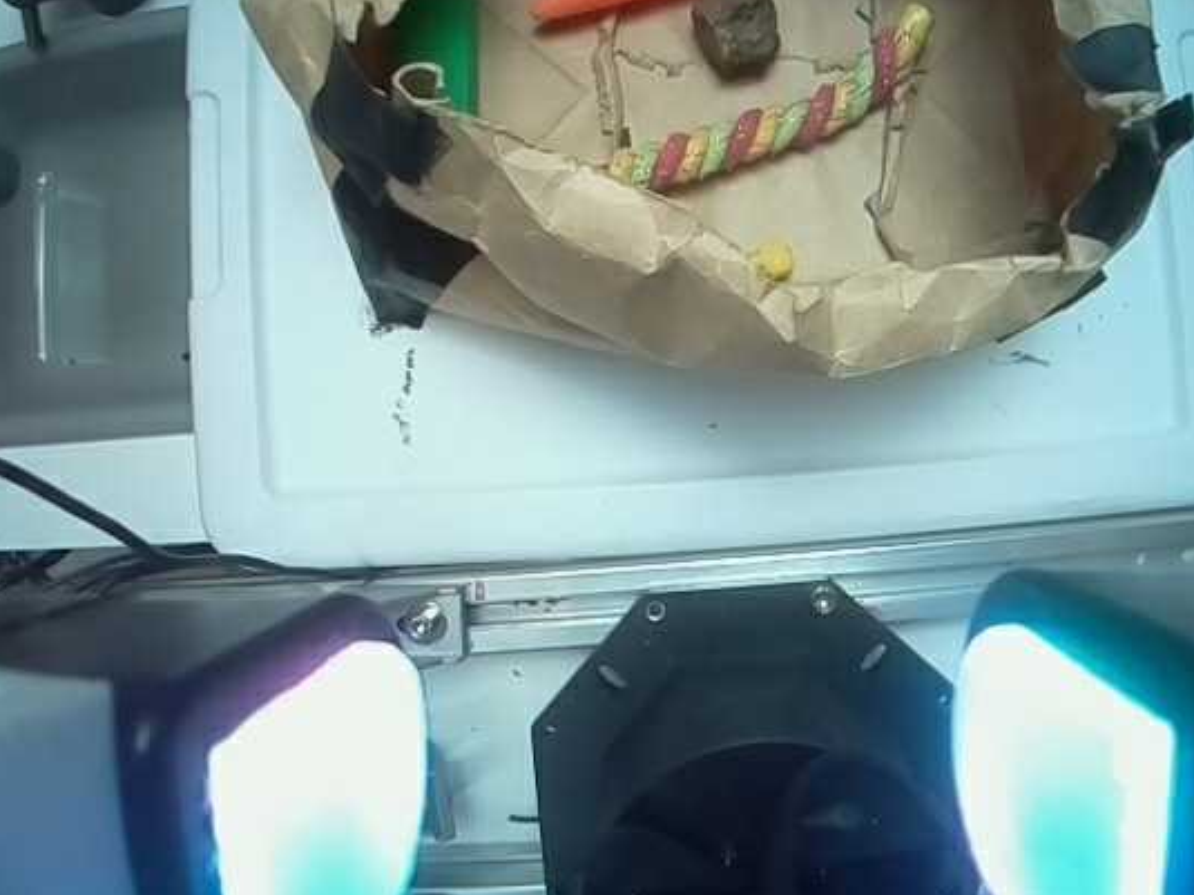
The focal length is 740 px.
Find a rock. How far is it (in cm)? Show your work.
Pixel: (735, 12)
Opposite edges: (695, 23), (777, 17)
Apparent span = √((777 - 695)² + (23 - 17)²) = 82 px
Actual span ≈ 3.1 cm
Distance = focal length · actual span / apparent span = 740 · 3.1 / 82 = 28.0 cm
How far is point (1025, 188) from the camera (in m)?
0.280
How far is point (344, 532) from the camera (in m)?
0.313
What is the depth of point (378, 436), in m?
0.315
